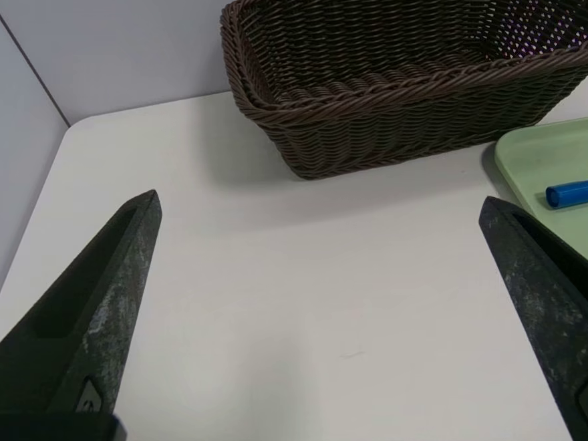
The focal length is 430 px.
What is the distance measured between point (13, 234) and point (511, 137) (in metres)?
0.453

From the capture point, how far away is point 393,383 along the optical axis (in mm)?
262

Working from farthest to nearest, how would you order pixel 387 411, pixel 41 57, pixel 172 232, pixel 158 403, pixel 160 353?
pixel 41 57, pixel 172 232, pixel 160 353, pixel 158 403, pixel 387 411

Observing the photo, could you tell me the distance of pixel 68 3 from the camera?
0.413m

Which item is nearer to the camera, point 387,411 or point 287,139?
point 387,411

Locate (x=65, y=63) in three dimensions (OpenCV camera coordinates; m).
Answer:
(-0.246, -0.170, 0.457)

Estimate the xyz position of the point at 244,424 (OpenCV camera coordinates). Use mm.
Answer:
(-30, 123, 257)

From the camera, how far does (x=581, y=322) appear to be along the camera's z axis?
3.16 inches

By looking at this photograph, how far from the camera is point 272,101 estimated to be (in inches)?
17.39

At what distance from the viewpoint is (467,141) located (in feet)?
1.246

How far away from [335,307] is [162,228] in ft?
0.554

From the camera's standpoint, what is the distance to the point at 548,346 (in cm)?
9.2

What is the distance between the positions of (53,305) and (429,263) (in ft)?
0.906

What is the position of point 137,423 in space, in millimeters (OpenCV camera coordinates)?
(-98, 127, 266)

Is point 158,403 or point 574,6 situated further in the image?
point 574,6

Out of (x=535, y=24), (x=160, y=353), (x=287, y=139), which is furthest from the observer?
(x=535, y=24)

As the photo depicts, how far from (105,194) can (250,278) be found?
0.187m

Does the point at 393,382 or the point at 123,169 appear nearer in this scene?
the point at 393,382

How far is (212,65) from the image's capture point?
47.8 cm

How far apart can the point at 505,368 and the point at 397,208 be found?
14.3cm

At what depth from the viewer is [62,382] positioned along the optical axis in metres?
0.065

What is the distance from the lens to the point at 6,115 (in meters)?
0.404

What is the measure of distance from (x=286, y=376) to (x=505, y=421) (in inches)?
5.02
